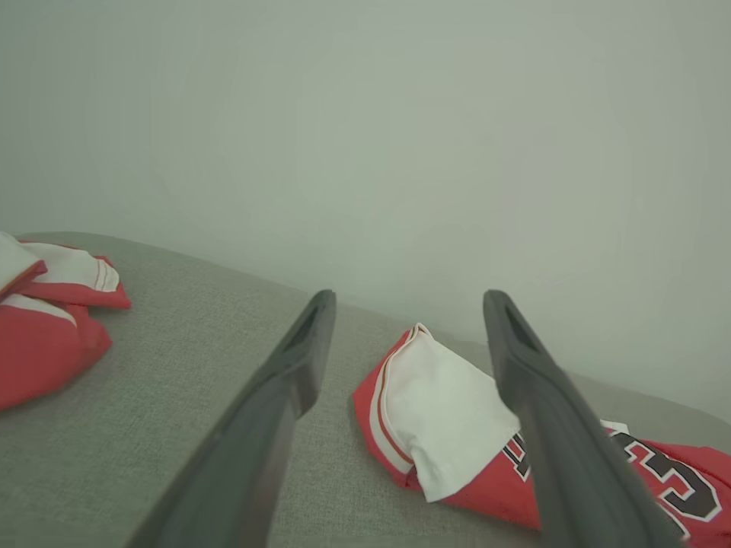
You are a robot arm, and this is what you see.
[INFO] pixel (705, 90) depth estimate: 18.5 inches.
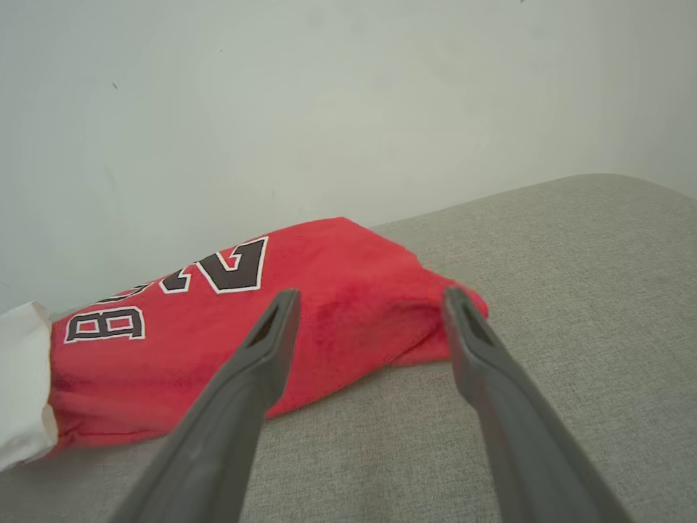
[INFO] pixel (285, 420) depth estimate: 8.3 inches.
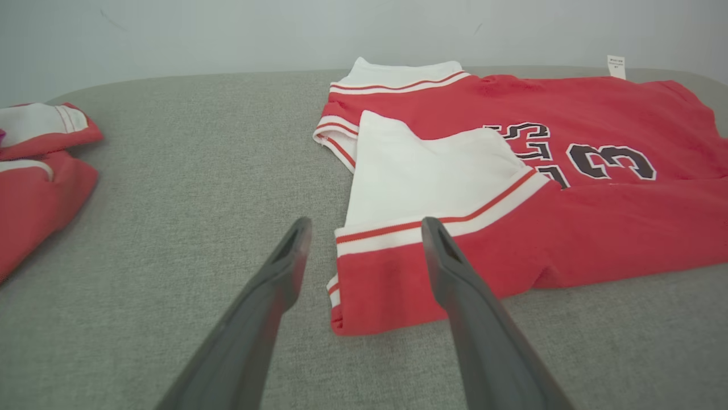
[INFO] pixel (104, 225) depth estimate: 6.9 inches.
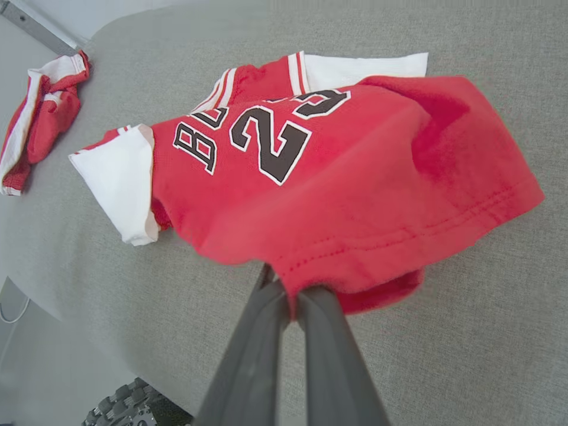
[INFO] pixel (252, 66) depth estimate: 11.5 inches.
